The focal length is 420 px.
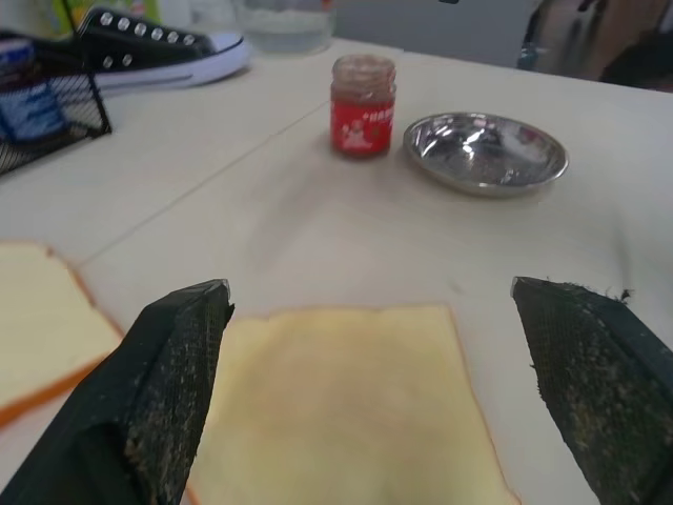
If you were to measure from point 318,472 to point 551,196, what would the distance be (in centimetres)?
29.2

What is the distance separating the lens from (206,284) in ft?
0.311

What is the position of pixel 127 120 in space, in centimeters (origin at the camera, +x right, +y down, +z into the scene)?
(-22.5, -15.0, 44.5)

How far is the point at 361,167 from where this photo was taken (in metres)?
0.373

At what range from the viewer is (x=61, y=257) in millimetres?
276

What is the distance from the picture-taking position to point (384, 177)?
0.360 m

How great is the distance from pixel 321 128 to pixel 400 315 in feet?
0.890

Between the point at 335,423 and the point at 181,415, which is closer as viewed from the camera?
the point at 181,415

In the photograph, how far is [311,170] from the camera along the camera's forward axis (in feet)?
1.207

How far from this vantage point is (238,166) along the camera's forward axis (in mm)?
374

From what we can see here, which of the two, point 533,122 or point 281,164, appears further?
point 533,122

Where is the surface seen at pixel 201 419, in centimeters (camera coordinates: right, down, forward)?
(-2.6, 3.2, 8.0)

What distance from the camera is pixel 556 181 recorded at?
359mm

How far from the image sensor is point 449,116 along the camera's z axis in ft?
1.306

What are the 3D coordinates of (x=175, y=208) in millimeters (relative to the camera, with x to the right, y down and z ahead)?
(-124, -38, 322)

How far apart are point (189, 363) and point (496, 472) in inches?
5.61

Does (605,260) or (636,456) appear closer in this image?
(636,456)

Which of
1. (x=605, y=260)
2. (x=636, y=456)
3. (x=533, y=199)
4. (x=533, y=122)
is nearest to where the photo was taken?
(x=636, y=456)

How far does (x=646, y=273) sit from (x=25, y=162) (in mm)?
502

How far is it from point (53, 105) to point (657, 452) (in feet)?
1.535

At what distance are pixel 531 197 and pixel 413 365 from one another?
0.213m

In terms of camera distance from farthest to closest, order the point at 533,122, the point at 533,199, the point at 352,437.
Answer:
1. the point at 533,122
2. the point at 533,199
3. the point at 352,437

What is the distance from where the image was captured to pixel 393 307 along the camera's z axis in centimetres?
24.5
